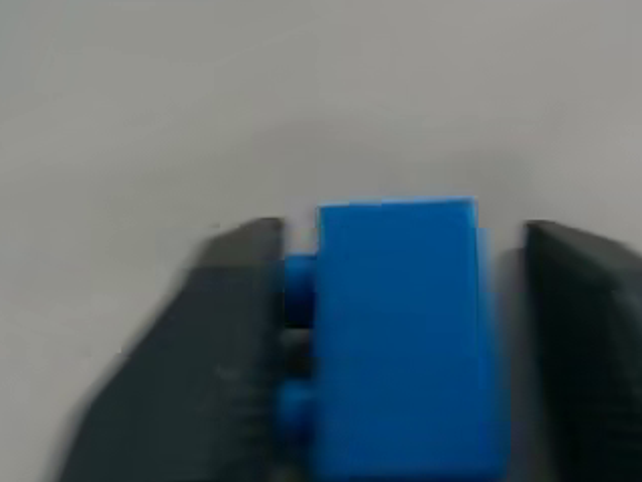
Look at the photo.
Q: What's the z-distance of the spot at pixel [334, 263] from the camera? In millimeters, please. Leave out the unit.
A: 92
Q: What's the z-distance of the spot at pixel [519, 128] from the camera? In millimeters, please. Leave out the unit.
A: 112
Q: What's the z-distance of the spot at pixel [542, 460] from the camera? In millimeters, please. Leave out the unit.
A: 88
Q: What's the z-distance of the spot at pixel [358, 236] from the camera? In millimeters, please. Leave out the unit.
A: 94
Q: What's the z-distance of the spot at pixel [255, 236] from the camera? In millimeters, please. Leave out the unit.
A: 92
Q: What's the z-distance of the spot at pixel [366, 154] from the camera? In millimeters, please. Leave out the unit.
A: 111
